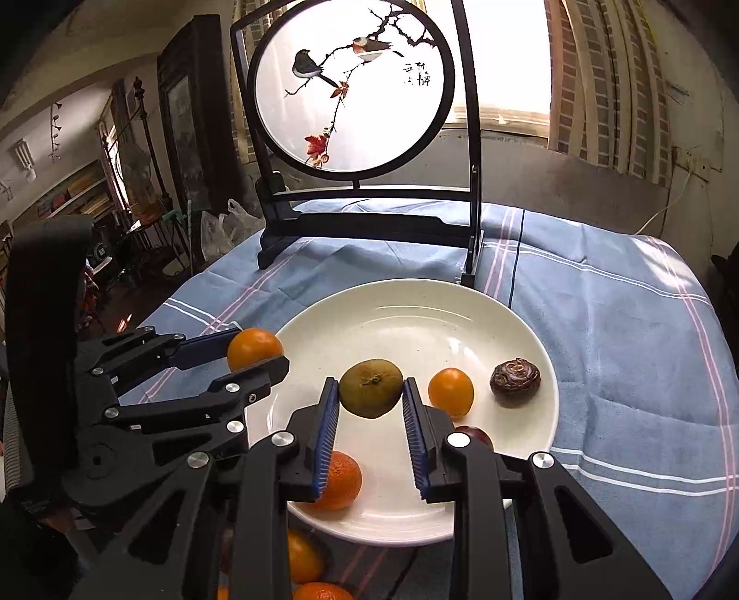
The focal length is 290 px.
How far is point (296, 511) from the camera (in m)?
0.140
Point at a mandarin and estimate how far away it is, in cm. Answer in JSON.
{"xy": [342, 480], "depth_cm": 15.0}
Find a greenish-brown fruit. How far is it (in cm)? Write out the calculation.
Position in the image: (371, 388)
Edge pixels: (339, 388), (402, 388)
Apparent size = 402 - 339 = 63 px
True size ~ 2.6 cm
Distance from the camera = focal length * true size / apparent size = 290 * 2.6 / 63 = 12.0 cm
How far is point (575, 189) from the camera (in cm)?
72.9
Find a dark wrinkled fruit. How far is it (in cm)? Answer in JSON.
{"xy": [515, 382], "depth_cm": 19.3}
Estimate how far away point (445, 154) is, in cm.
90.3
